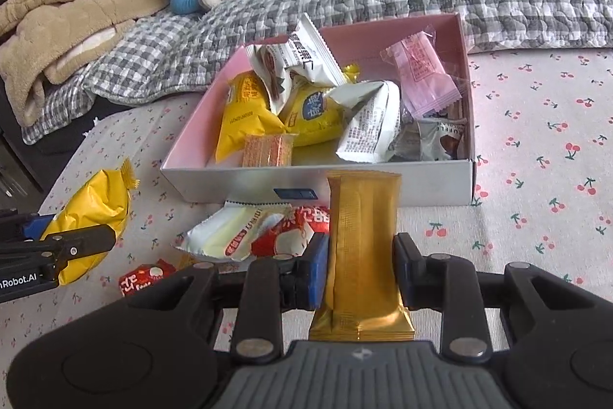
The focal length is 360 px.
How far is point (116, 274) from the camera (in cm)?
27.1
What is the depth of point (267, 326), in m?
0.063
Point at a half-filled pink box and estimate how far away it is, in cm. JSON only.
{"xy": [200, 179], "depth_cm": 27.3}
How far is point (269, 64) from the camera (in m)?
0.307
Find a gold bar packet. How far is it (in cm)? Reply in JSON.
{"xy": [362, 307], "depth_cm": 11.4}
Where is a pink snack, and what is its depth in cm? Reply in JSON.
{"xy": [429, 89], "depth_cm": 25.6}
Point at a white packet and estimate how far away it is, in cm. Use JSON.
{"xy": [305, 56], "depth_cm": 29.7}
